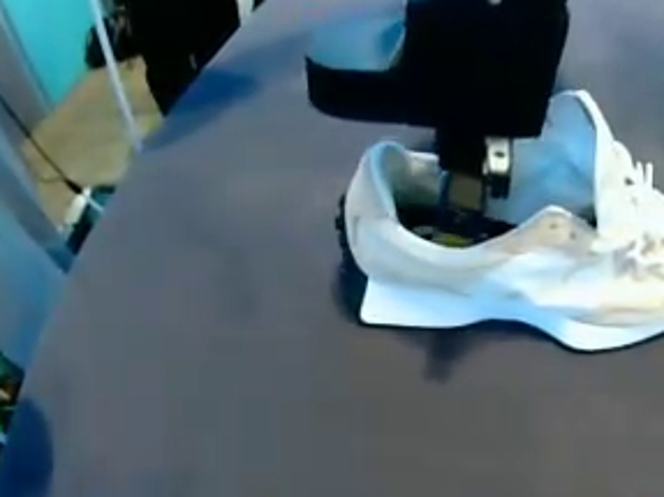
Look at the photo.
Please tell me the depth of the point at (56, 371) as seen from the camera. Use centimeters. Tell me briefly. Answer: The z-distance from the camera to the point at (56, 371) is 37.0 cm.
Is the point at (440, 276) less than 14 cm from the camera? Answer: No
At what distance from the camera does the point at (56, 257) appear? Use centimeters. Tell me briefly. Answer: The camera is separated from the point at (56, 257) by 74.5 cm.
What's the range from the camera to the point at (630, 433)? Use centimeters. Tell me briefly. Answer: The range from the camera to the point at (630, 433) is 26.5 cm.
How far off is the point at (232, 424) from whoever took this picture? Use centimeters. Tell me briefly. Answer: Looking through the camera, the point at (232, 424) is about 31.9 cm away.
